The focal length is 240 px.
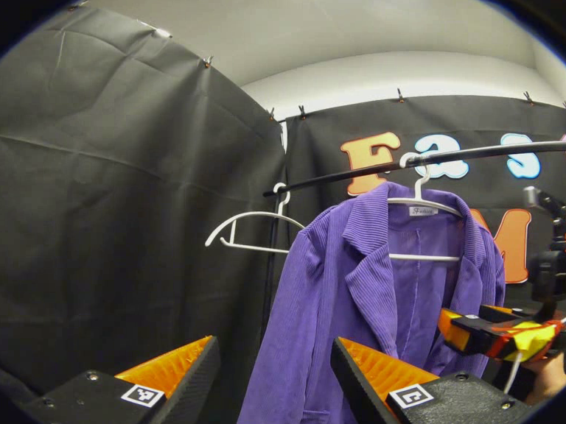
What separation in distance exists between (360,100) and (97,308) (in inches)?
53.96

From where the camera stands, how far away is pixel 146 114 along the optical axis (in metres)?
0.503

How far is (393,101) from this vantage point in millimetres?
901

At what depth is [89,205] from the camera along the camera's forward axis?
36.8 cm

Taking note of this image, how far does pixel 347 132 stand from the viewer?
3.313 ft

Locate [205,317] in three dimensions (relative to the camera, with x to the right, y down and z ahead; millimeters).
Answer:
(-235, 359, 616)

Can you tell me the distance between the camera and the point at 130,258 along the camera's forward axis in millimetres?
450

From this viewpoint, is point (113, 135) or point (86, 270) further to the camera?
point (113, 135)

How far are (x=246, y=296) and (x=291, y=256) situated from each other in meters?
0.578

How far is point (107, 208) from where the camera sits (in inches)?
16.13

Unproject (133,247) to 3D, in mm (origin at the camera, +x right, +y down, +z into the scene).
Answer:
(-347, 87, 460)

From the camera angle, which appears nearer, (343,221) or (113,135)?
(343,221)

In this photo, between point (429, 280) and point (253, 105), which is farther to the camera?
point (253, 105)

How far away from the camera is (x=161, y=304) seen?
0.500m

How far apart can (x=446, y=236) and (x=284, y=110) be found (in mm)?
1229

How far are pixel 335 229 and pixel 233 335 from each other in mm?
650

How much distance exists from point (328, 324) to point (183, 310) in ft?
1.487

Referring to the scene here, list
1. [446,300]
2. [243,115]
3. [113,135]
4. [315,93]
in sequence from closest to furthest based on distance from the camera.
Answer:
[446,300] < [113,135] < [243,115] < [315,93]

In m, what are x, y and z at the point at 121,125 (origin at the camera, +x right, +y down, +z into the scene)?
(-0.385, -0.249, 0.438)

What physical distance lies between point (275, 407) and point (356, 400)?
12.00 inches

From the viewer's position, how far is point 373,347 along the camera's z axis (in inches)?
10.01

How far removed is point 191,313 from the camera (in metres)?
0.579

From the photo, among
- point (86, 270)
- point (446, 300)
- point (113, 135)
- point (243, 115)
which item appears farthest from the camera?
point (243, 115)
